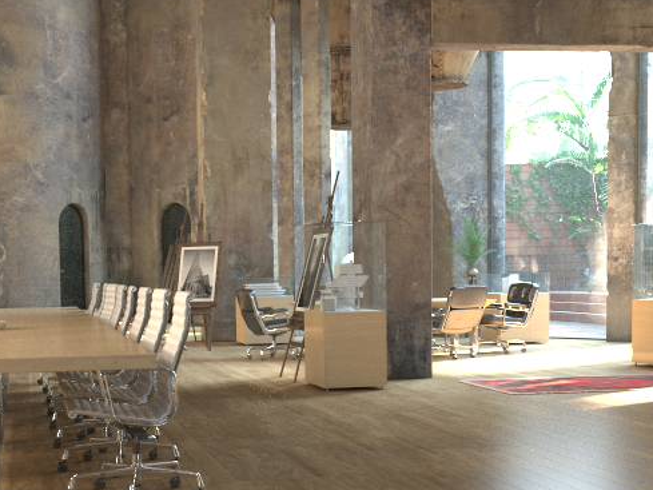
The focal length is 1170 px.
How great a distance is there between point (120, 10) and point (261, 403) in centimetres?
1845

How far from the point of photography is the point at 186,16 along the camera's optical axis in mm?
25324

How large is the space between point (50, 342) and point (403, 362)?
6.29 metres

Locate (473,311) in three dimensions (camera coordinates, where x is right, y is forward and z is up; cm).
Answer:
(176, 1443, -82)

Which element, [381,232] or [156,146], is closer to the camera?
[156,146]

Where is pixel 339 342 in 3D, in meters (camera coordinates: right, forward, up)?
(0.12, 10.74, -0.89)

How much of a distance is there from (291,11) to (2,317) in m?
11.2

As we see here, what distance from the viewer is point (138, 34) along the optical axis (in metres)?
26.1

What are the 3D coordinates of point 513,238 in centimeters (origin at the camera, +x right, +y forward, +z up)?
(553, 3602, 15)

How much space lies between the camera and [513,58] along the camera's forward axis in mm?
47220

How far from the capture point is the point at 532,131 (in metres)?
37.9

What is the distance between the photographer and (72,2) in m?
25.1

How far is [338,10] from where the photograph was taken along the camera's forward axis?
20481mm

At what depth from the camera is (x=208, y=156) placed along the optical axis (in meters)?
18.4

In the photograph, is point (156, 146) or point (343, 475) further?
point (156, 146)

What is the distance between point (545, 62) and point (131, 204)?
26.7m

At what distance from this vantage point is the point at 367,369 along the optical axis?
10808 millimetres

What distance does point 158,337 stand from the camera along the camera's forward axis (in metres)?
6.44

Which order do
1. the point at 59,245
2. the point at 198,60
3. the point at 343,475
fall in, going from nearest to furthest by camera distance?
1. the point at 343,475
2. the point at 198,60
3. the point at 59,245

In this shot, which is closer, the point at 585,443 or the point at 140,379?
the point at 140,379

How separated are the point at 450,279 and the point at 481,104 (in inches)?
109

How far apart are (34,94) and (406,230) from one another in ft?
47.3

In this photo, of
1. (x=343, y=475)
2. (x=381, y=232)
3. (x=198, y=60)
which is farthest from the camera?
(x=381, y=232)
